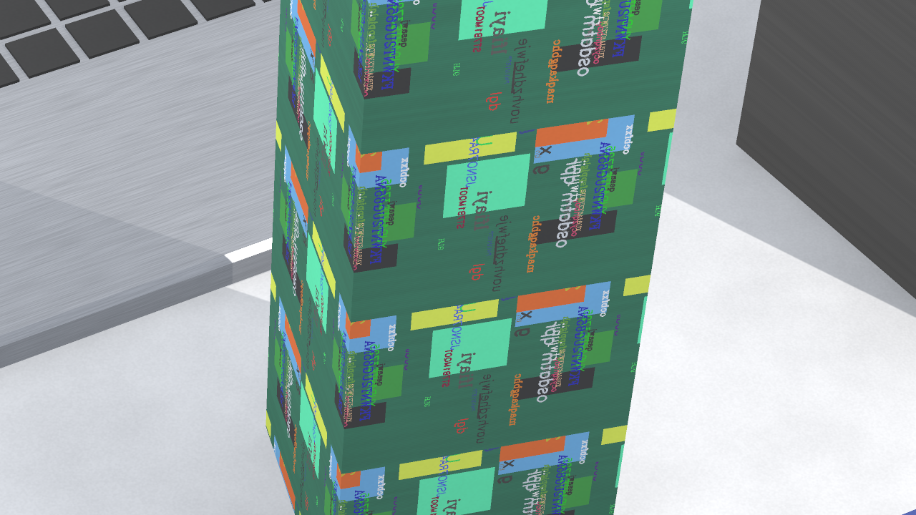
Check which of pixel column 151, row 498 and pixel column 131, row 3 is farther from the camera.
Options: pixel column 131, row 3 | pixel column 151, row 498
pixel column 131, row 3
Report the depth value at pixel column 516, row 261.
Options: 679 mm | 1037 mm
679 mm
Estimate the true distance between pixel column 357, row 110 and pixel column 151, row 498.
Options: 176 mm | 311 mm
176 mm
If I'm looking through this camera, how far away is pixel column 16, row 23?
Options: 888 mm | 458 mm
888 mm
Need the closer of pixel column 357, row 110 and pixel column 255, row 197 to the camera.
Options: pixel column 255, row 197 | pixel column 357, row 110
pixel column 357, row 110
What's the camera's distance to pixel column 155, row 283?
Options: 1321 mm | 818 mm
818 mm
